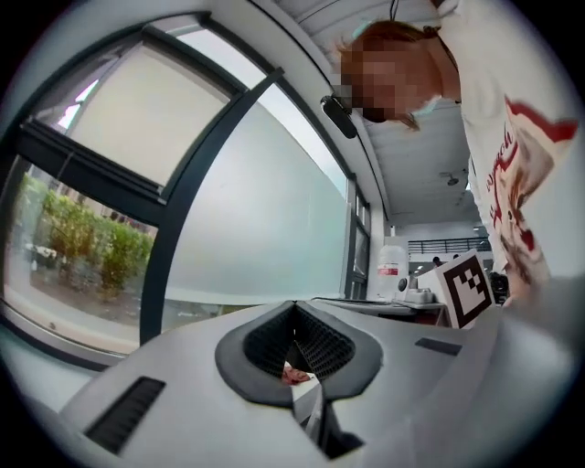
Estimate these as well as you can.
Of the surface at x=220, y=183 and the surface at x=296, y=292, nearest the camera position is the surface at x=220, y=183.
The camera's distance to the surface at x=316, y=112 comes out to 123 cm.
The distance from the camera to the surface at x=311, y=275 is 110 cm.
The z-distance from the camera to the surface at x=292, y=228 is 98 cm.
